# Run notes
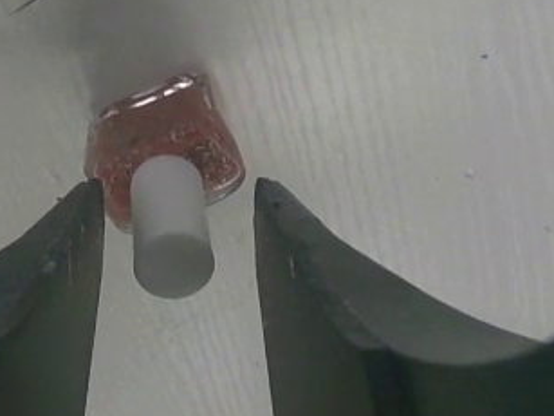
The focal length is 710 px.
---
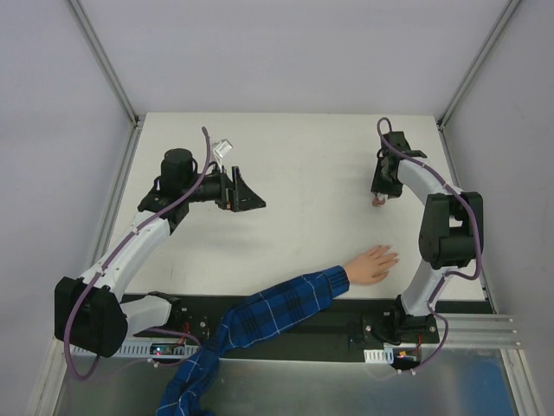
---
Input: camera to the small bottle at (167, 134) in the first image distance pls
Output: Roughly 16.8 cm
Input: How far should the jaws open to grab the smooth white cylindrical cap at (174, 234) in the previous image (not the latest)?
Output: Roughly 1.5 cm
